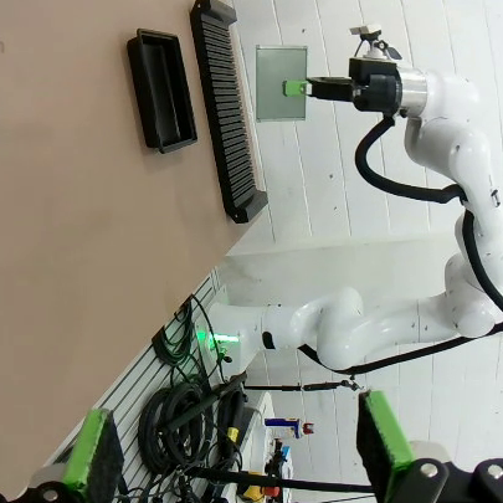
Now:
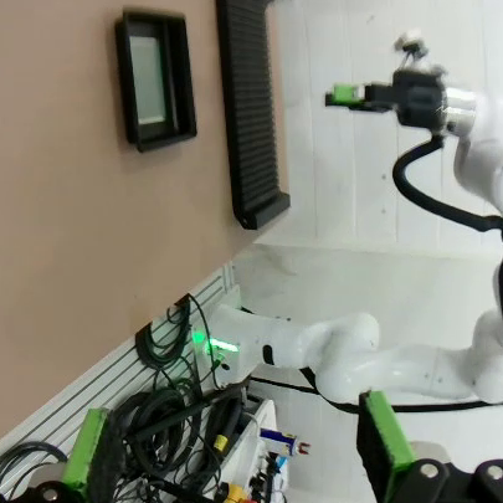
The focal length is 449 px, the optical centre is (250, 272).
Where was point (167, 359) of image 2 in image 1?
[179, 355]
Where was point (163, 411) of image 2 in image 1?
[184, 405]
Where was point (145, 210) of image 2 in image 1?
[166, 206]
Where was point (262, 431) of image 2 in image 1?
[266, 420]
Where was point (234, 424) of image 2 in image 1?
[240, 416]
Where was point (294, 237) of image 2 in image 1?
[254, 245]
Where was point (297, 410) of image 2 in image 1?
[281, 411]
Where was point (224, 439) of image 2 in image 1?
[235, 430]
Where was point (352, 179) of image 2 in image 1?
[301, 182]
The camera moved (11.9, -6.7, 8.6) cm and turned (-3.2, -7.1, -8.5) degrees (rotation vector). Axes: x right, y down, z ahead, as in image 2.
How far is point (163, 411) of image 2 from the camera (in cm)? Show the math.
Match in image 1: (184, 405)
Lens distortion: too large to triangulate
Depth ≈ 90.1 cm
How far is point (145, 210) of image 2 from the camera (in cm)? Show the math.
Match in image 1: (166, 206)
Lens distortion: small
With the camera's turn undone = (166, 206) rotated by (3.2, 7.1, 8.5) degrees = (234, 174)
Disparity in x = 234 - 145 = 89 px
Pixels from centre = 234 - 250 = -16 px
Depth = (focal length · move right - pixels from centre · move ahead) / disparity = (449 · 11.9 - (-16) · 8.6) / 89 = (5343.1 - (-137.6)) / 89 = 5480.7 / 89 = 61.6 cm
